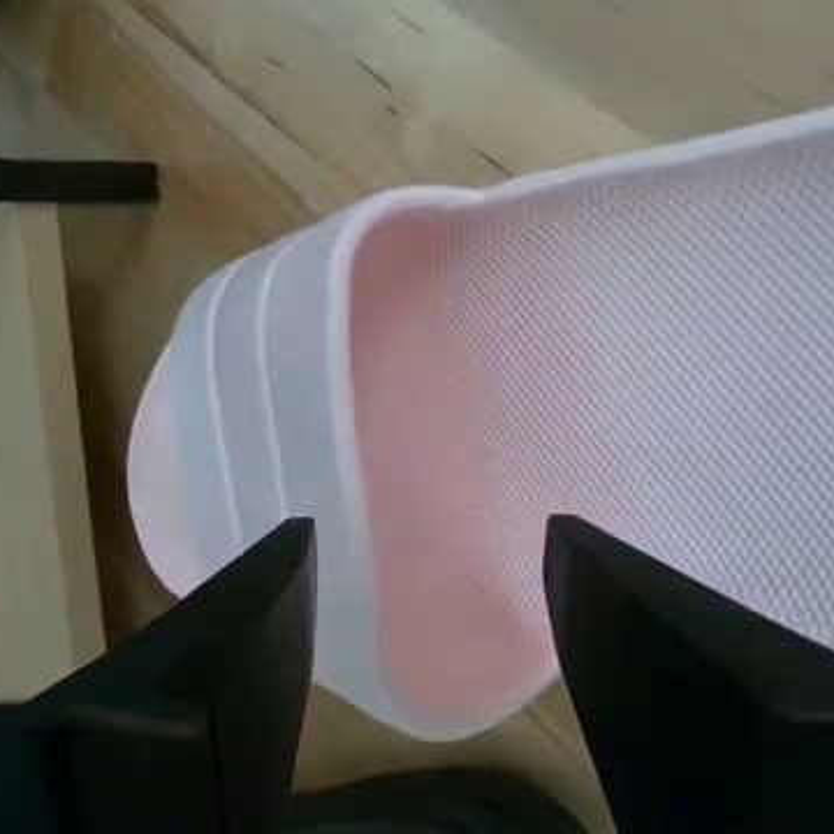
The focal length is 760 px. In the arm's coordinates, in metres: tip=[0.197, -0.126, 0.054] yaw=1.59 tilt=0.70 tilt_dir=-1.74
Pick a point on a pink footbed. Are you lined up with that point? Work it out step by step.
Pink footbed: pixel (726, 397)
Spot straight below the gripper: (607, 458)
Gap right in the picture ~ 0.021 m
Gap up in the picture ~ 0.016 m
Picture right, in the arm's axes = (cos(yaw), sin(yaw)) = (cos(1.59), sin(1.59)) = (-0.019, 1.000)
Picture up, in the arm's axes = (-sin(yaw), cos(yaw)) = (-1.000, -0.019)
Move = gap right * picture right + gap up * picture up = 0.021 * (-0.019, 1.000) + 0.016 * (-1.000, -0.019) = (-0.016, 0.021) m
Target = tip + move = (0.197, -0.126) + (-0.016, 0.021) = (0.181, -0.105) m
Length of the move = sqrt((-0.016)**2 + 0.021**2) = 0.026 m
Lined up (within 0.02 m)? 0.026 >= 0.02, so no
